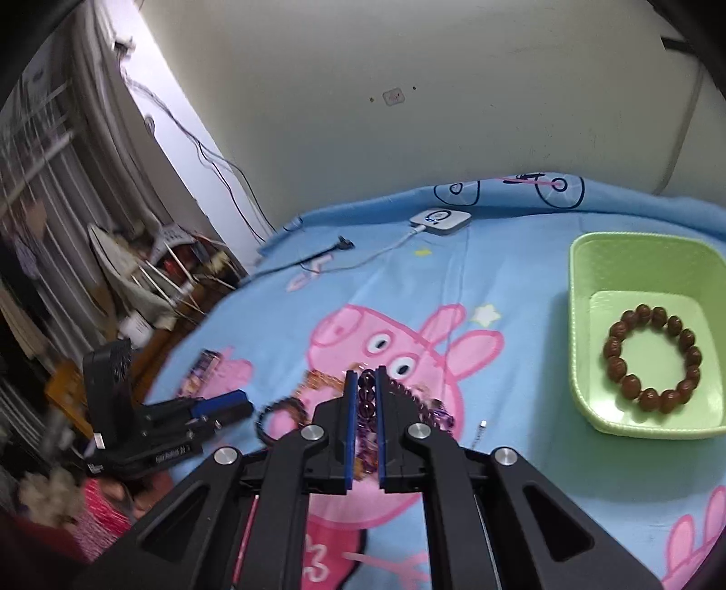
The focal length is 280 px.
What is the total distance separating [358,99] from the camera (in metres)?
0.353

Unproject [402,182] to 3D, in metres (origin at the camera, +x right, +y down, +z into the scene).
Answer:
(0.064, -0.217, 0.441)

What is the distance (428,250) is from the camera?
35.9 cm

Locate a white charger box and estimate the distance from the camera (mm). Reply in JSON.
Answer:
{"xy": [439, 220], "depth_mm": 387}

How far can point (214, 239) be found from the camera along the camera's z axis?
0.721 meters

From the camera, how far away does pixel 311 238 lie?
59.1 cm

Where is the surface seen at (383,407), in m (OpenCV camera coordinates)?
(0.007, 0.035, 0.094)

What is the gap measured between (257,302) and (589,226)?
0.536 meters

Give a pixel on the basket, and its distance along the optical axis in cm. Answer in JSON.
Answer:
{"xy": [590, 253], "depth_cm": 17.5}

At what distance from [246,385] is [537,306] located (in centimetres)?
33.6

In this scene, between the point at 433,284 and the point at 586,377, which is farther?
the point at 433,284

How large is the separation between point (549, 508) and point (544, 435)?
12.4 cm

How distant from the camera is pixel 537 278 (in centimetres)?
23.6

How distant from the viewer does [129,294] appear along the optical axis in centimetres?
58.1

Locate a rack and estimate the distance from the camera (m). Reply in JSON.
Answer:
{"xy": [149, 272], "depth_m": 0.636}

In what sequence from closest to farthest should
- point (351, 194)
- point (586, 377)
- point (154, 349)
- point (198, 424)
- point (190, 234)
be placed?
point (586, 377) → point (198, 424) → point (351, 194) → point (154, 349) → point (190, 234)

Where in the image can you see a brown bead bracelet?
(654,358)

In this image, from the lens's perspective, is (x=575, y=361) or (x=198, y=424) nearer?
(x=575, y=361)

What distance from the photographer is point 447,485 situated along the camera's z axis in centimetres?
5.5

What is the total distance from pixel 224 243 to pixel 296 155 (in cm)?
35.1

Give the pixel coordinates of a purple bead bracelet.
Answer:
[367, 400]

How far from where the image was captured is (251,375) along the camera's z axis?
0.332m
